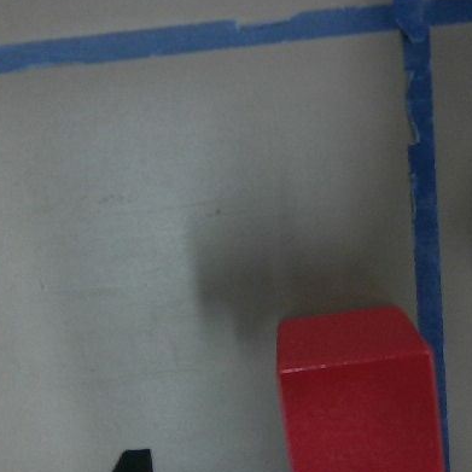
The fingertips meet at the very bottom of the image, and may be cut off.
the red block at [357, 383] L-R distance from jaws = 1.1 cm to the right
